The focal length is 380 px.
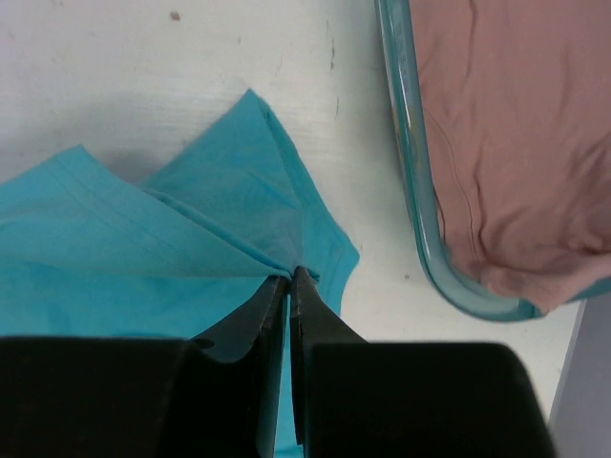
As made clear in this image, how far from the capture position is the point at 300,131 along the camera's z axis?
0.930 ft

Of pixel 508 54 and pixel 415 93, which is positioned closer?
pixel 415 93

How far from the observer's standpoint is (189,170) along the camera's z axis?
266 mm

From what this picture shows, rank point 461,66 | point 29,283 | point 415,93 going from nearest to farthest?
point 415,93 → point 29,283 → point 461,66

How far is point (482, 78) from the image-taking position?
0.279m

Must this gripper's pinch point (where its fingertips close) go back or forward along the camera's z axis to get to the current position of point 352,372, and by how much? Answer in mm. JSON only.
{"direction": "back", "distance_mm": 116}

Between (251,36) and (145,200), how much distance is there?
0.469ft

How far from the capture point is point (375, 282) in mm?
326

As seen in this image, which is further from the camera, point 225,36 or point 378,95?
point 378,95

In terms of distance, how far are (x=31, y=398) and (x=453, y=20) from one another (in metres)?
0.319

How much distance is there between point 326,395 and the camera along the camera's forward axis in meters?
0.032

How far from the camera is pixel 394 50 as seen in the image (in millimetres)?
209

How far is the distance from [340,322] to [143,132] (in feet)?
0.763

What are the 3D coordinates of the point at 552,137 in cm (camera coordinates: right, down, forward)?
(19.8, -7.8, 29.7)

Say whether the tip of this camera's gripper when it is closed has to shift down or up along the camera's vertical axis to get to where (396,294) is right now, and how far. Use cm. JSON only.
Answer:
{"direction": "down", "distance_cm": 3.6}

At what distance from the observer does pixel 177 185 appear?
0.863 feet

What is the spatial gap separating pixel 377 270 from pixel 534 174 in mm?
149

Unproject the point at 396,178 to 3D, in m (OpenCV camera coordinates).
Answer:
(0.074, -0.046, 0.306)

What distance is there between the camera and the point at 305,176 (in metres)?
0.288

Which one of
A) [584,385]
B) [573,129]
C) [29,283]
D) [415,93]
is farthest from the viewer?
[584,385]

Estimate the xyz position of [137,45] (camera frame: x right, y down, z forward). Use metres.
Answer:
(-0.114, -0.128, 0.251)

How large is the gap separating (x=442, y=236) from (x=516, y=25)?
16.6 centimetres

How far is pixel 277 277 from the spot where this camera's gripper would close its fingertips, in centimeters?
1.6

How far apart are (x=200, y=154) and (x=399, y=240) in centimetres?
17.6

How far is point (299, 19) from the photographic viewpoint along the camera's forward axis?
0.265 metres

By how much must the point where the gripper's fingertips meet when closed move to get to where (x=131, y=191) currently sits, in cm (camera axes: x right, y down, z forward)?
(-9.0, -4.1, 5.6)
